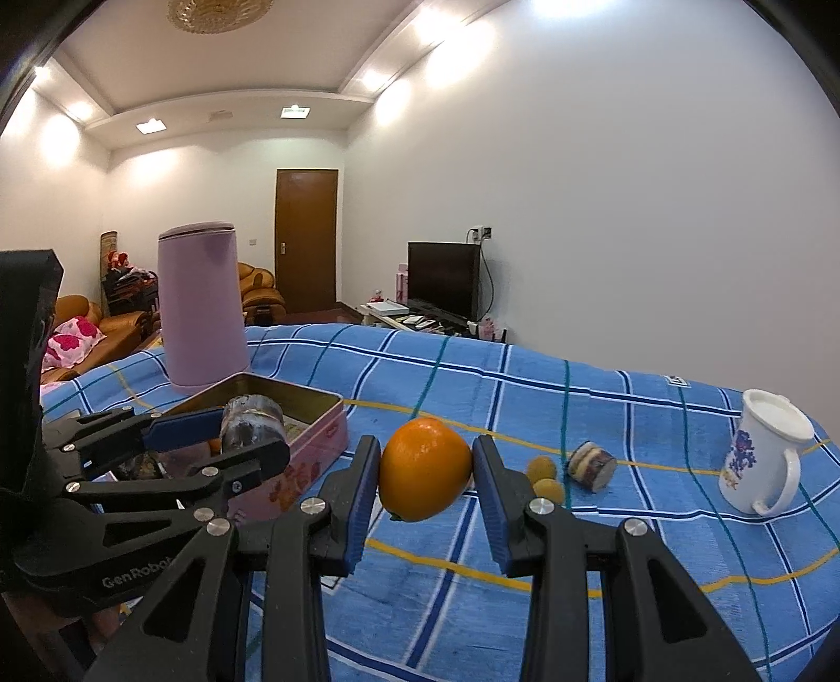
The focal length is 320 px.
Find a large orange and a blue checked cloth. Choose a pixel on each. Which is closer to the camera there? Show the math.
Large orange: at (427, 462), depth ≈ 10.6 cm
Blue checked cloth: at (427, 607), depth ≈ 14.1 cm
Depths: 10.6 < 14.1
Closer to the camera: large orange
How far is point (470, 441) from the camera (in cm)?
29.5
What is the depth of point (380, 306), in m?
2.400
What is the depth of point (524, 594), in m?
0.147
